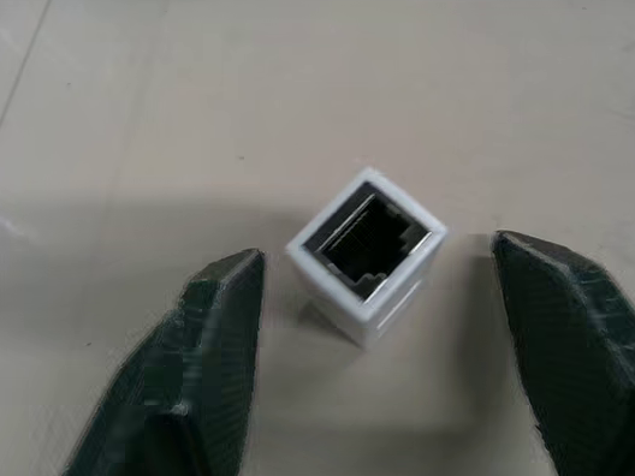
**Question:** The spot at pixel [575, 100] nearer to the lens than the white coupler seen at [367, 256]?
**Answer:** no

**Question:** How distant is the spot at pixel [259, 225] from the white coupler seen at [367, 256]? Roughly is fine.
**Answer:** 3 centimeters

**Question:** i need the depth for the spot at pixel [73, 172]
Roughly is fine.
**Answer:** 13 centimeters

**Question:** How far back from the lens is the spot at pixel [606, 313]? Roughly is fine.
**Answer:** 7 centimeters

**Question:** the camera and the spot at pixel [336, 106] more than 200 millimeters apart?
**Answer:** no

